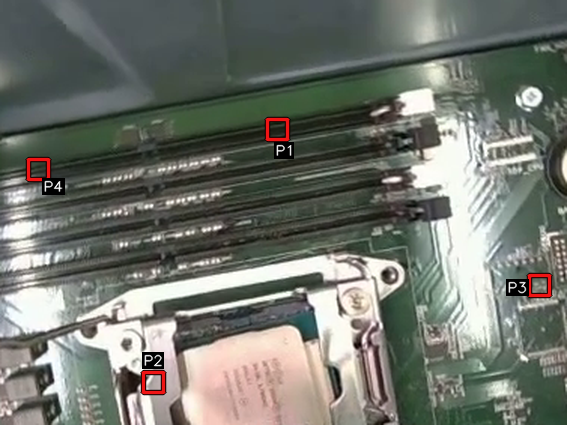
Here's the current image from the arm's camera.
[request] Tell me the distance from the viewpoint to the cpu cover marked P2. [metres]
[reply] 0.174 m.
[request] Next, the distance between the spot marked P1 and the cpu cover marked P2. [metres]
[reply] 0.084 m.
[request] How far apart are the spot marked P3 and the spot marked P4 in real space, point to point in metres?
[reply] 0.159 m.
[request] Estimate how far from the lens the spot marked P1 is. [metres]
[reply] 0.181 m.
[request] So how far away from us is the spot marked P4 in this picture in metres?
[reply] 0.177 m.
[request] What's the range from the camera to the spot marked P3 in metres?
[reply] 0.191 m.
